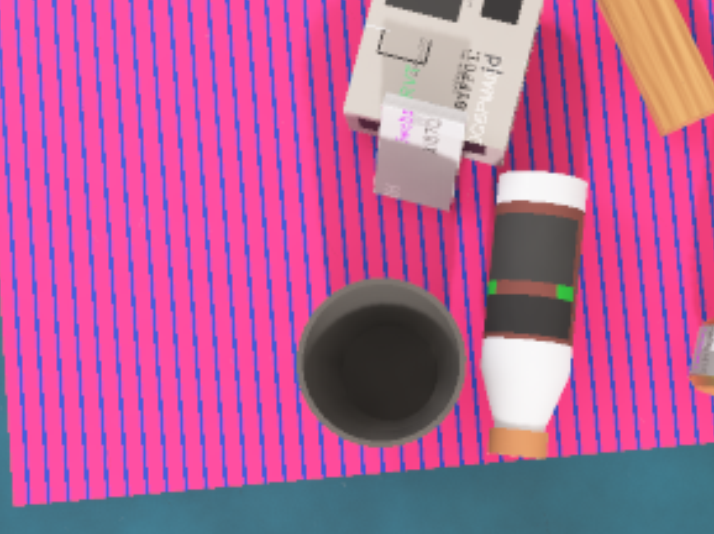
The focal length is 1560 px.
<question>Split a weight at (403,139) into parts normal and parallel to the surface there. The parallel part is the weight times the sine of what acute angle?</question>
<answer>63°</answer>
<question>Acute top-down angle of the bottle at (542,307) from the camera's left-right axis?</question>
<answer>84°</answer>
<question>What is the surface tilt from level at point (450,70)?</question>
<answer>0°</answer>
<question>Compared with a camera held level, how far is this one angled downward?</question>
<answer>82°</answer>
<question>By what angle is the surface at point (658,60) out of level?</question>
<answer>0°</answer>
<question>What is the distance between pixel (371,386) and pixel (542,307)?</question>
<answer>10.3 centimeters</answer>
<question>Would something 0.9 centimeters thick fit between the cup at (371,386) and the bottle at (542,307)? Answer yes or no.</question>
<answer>Yes</answer>
